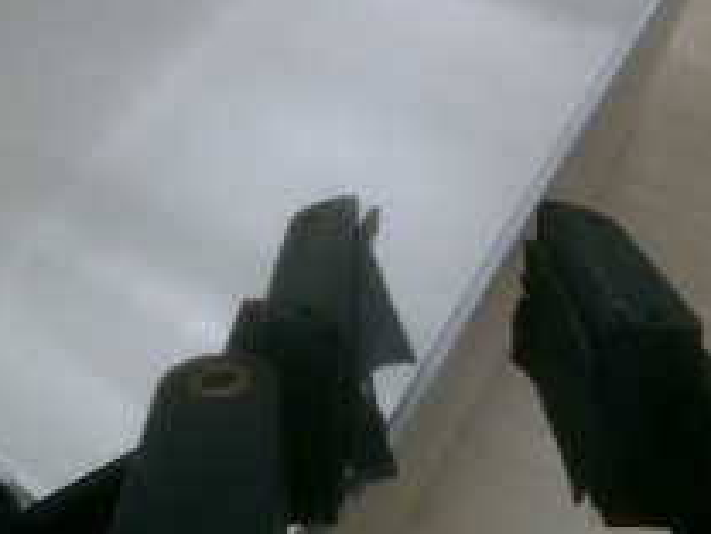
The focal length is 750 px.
Operator: Checking: how far is the point at (145, 42) from my camera right now? Roughly is fine.
Robot: 28 cm
Operator: Depth reading at the point at (237, 25)? Roughly is fine.
Robot: 29 cm
Operator: What is the range offset of the point at (18, 241) behind the point at (350, 364)? Roughly is fine.
Robot: 18 cm
Operator: When you look at this picture and think about how far things are from the camera, which would you say is nearer, the point at (56, 470) or the point at (425, 70)?
Robot: the point at (56, 470)
Operator: Distance between the point at (18, 241) and the point at (56, 470) please
Roughly is fine.
Robot: 8 cm
Operator: Please compute the straight-line distance between the point at (579, 302) and the point at (237, 25). Roughly is fine.
Robot: 24 cm
Operator: At what distance from the camera does the point at (579, 302) appear? Roughly is fine.
Robot: 8 cm
Operator: How far apart, point to point, are the point at (145, 42) and the point at (425, 70)? Roughly is fine.
Robot: 11 cm
